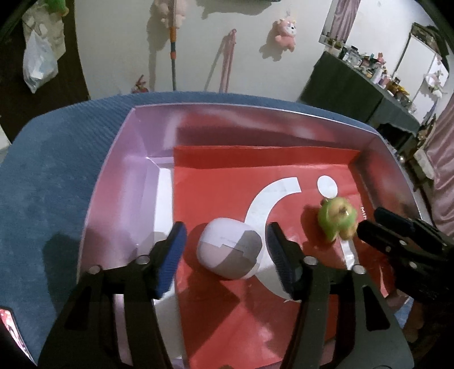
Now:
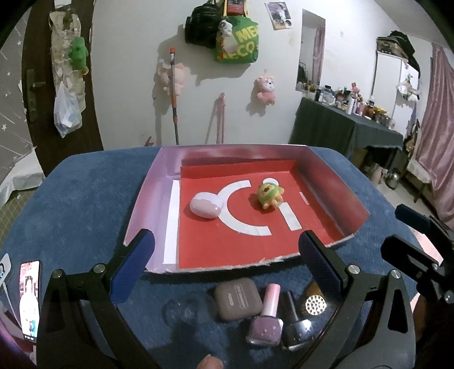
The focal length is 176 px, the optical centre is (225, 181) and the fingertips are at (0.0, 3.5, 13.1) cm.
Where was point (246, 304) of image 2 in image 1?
out of view
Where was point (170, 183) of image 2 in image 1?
[155, 174]
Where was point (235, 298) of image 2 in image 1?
out of view
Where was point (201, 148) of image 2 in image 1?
[211, 109]
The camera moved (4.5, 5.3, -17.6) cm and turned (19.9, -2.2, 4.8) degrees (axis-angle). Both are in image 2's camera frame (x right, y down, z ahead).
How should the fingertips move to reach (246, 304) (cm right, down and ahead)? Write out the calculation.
Same point in image 1: out of view, so can't triangulate
Depth by eye ≈ 15.4 cm
Right of the camera ≈ 2.3 cm
Down from the camera ≈ 13.2 cm
Offset = (right, down, depth) − fingertips = (2.3, 13.2, 15.4) − (0.0, 3.5, 13.1) = (2.3, 9.7, 2.3) cm
Would the fingertips close on that exact spot? no
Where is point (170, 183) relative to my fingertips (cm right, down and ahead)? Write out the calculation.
Same point in image 1: (155, 174)
Lens distortion: small
Corrected for the turn = (155, 174) rotated by (-19.9, 2.2, -4.8) degrees = (162, 242)
Parallax in y = 242 − 183 = 59 px
Pixels from centre = 242 − 181 = 61 px
Depth = (focal length × move down − pixels from centre × move ahead) ÷ parallax = (176 × 5.3 − 61 × (-17.6)) ÷ 59 = (932.8 − (-1073.6)) ÷ 59 = 2006.4 ÷ 59 = 34.0 cm
Right of the camera ≈ -10.8 cm
Down from the camera ≈ 0.4 cm
Offset = (right, down, depth) − fingertips = (-10.8, 0.4, 34.0) − (0.0, 3.5, 13.1) = (-10.8, -3.1, 20.9) cm
Would the fingertips close on that exact spot? no
